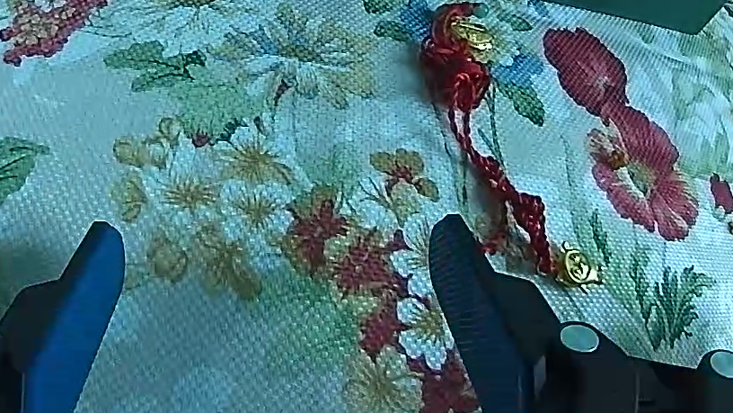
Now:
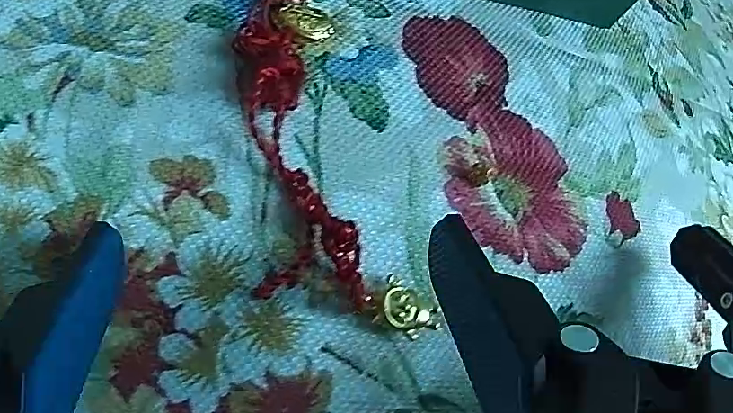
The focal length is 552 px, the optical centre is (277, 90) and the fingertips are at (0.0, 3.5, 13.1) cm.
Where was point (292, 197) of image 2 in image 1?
[486, 180]
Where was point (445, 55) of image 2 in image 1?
[577, 61]
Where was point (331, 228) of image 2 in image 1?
[521, 203]
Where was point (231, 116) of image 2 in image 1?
[427, 115]
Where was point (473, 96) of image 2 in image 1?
[603, 95]
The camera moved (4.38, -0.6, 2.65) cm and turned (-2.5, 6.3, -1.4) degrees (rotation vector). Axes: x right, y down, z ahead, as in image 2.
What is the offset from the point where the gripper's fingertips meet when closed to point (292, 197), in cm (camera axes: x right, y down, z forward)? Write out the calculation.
Same point in image 1: (486, 180)
Lens distortion: too large to triangulate
Estimated depth ≈ 15.0 cm
Right of the camera = (x - centre x) × depth / focal length = (292 - 277) × 15.0 / 552 = 0.4 cm
Down from the camera = (y - centre y) × depth / focal length = (197 - 90) × 15.0 / 552 = 2.9 cm
Offset = (right, down, depth) - fingertips = (0.4, 2.9, 15.0) - (0.0, 3.5, 13.1) = (0.4, -0.6, 1.9) cm
Between the fingers? no
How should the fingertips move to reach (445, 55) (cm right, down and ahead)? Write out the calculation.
Same point in image 1: (577, 61)
Lens distortion: too large to triangulate
Estimated depth ≈ 20.0 cm
Right of the camera ≈ 6.3 cm
Down from the camera ≈ -1.3 cm
Offset = (right, down, depth) - fingertips = (6.3, -1.3, 20.0) - (0.0, 3.5, 13.1) = (6.3, -4.8, 6.9) cm
Between the fingers? no
